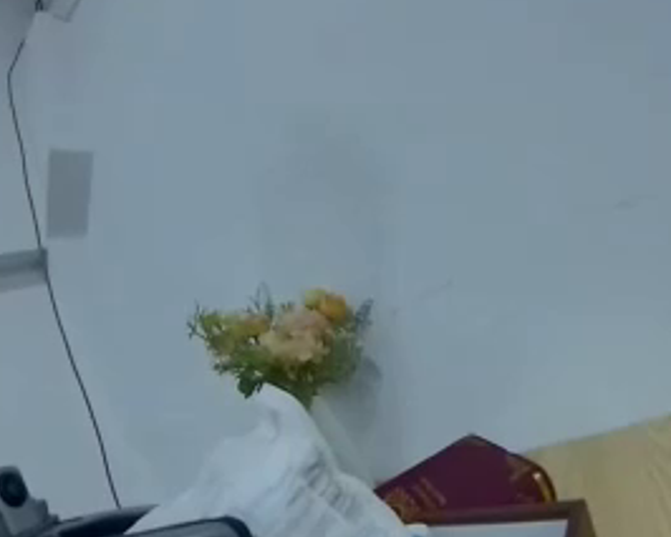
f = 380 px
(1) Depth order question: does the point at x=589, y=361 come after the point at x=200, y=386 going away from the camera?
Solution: no
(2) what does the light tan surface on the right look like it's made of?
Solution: it looks like it's made of wood or a wood-look material.
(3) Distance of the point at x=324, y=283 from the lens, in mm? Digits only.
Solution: 528
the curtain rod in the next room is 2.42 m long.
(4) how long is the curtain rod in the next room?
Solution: 2.42 m
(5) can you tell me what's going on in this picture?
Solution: a bunch of flowers stands against a pale wall, with crumpled white material in front of it, a dark red book-like item beside it and some dark equipment at the bottom left.
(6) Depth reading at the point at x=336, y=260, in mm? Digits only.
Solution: 515
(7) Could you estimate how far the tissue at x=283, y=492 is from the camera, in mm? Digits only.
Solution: 129
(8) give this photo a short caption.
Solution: a small bouquet brightens up a plain, pale wall.
